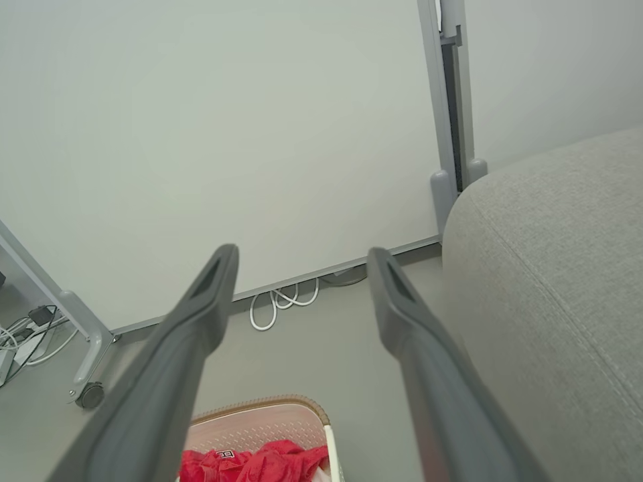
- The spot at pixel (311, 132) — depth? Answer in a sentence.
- It's about 63.2 cm away.
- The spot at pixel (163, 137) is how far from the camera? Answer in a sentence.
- I'd say 61.0 cm.
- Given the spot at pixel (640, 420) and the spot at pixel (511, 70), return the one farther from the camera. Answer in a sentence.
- The spot at pixel (511, 70), it's more distant.
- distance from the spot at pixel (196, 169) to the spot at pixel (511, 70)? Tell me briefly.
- 63.0 cm or so.
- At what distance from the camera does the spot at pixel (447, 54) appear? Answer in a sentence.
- It's 58.6 cm away.
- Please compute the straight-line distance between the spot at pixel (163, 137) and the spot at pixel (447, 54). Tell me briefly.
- Just about 54.9 cm.
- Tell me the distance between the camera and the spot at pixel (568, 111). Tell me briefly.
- Around 65.2 cm.
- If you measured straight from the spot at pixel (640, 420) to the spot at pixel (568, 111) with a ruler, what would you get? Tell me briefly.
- About 66.4 cm, straight-line.
